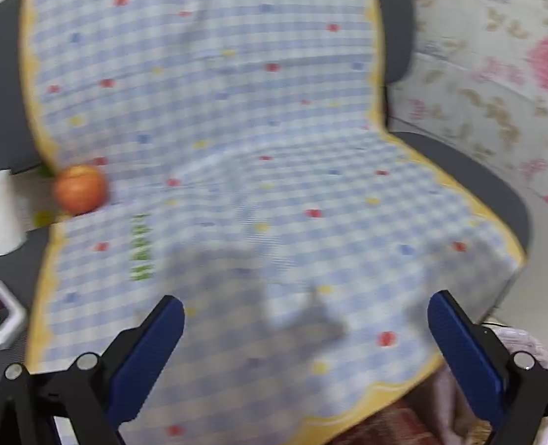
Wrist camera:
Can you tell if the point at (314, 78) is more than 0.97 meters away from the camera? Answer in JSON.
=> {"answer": false}
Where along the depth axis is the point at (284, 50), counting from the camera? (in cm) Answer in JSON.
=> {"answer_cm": 41.5}
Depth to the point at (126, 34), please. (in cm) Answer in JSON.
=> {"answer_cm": 30.6}
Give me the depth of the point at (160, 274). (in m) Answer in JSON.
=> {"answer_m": 0.289}
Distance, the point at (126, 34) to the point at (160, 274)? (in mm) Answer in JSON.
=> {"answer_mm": 305}
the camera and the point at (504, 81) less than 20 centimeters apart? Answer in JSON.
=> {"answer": false}
